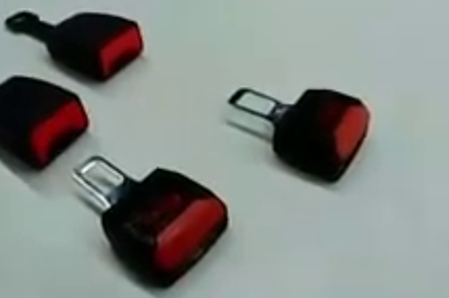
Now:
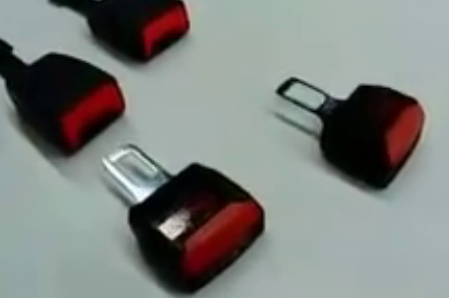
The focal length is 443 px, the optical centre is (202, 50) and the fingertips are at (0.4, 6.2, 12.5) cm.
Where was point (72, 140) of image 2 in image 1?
[40, 156]
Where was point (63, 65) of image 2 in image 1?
[27, 87]
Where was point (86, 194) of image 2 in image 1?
[57, 204]
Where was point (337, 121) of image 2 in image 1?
[287, 125]
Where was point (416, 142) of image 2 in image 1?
[363, 139]
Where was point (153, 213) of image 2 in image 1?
[124, 216]
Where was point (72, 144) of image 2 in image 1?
[40, 160]
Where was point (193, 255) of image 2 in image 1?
[165, 251]
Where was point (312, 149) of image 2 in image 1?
[265, 150]
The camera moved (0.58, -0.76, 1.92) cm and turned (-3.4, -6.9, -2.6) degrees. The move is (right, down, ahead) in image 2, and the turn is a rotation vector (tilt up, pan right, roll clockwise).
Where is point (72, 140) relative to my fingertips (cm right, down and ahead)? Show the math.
In image 1: (40, 156)
Lens distortion: too large to triangulate
Depth ≈ 25.2 cm
Right of the camera ≈ -7.8 cm
Down from the camera ≈ 5.4 cm
From the fingertips = (right, down, depth) − fingertips = (-7.8, 5.4, 25.2) − (0.4, 6.2, 12.5) = (-8.2, -0.8, 12.7) cm
Between the fingers? no
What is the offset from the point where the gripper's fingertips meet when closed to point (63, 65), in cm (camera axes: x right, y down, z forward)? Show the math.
In image 1: (27, 87)
Lens distortion: too large to triangulate
Depth ≈ 28.3 cm
Right of the camera ≈ -9.2 cm
Down from the camera ≈ 1.0 cm
From the fingertips = (right, down, depth) − fingertips = (-9.2, 1.0, 28.3) − (0.4, 6.2, 12.5) = (-9.6, -5.2, 15.8) cm
Between the fingers? no
